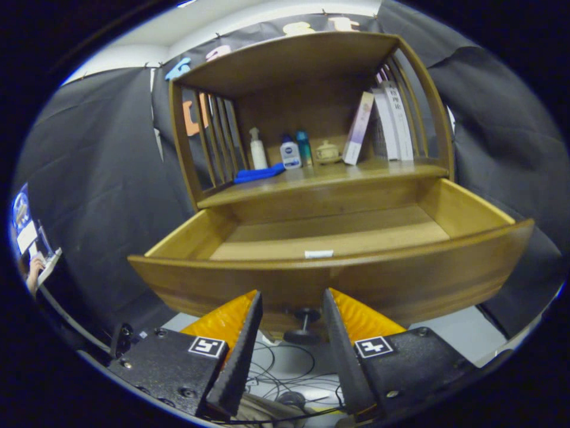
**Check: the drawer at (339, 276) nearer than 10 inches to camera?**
Yes

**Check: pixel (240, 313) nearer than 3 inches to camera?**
No

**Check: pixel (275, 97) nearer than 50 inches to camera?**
Yes

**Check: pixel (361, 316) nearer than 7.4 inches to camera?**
Yes

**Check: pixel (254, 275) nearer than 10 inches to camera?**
Yes

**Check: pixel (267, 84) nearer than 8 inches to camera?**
No

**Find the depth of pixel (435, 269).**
4.7 inches or so.

